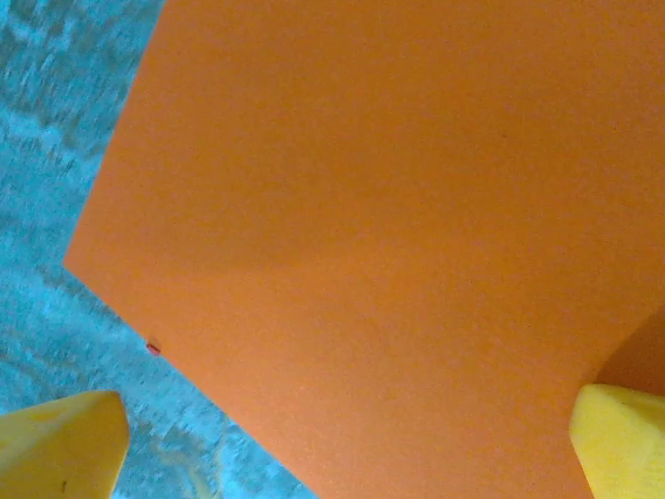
The photo places the sheet @ (416, 190) at a depth of 9.3 cm.
From the lens, the surface at (172, 76) is about 10.8 cm away.
distance from the sheet @ (416, 190) to the surface at (471, 417) is roughly 5.2 cm
